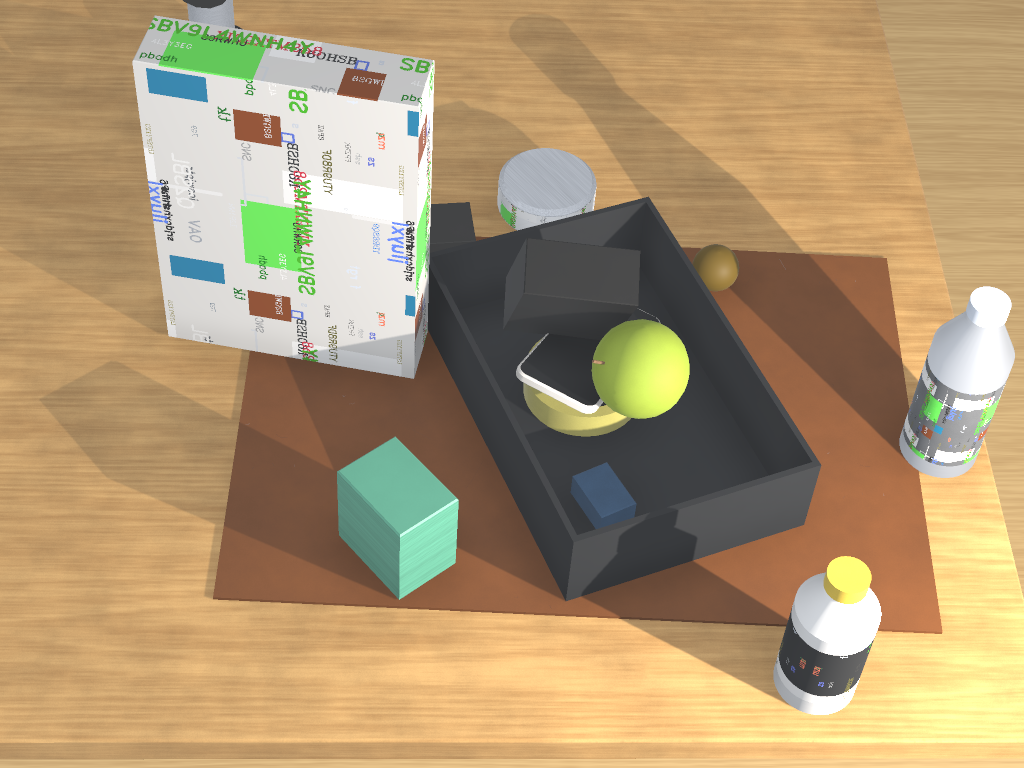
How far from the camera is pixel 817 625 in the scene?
126.4cm

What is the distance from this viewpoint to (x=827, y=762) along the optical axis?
2.037 meters

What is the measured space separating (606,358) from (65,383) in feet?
1.433

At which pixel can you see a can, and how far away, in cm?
[544,187], 161.7 cm

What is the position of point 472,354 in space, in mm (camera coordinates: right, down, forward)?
(-30, -23, 1440)

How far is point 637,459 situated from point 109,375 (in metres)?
0.427

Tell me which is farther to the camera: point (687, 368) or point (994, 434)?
point (994, 434)

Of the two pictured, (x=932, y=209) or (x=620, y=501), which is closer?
(x=620, y=501)

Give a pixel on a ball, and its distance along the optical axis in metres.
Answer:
[716,266], 1.562 metres

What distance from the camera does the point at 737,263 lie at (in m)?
1.574

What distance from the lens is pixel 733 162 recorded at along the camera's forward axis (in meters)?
1.702

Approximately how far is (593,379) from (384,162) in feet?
0.769

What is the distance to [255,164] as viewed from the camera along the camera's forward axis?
4.464 feet

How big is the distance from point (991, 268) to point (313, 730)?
1.518m

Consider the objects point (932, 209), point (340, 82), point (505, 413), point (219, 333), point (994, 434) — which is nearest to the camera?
point (340, 82)

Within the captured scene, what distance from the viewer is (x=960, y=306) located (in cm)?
249.0

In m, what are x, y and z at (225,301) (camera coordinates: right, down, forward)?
(-0.227, -0.065, 1.481)

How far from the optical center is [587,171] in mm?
1633

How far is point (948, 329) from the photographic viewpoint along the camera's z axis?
4.570ft
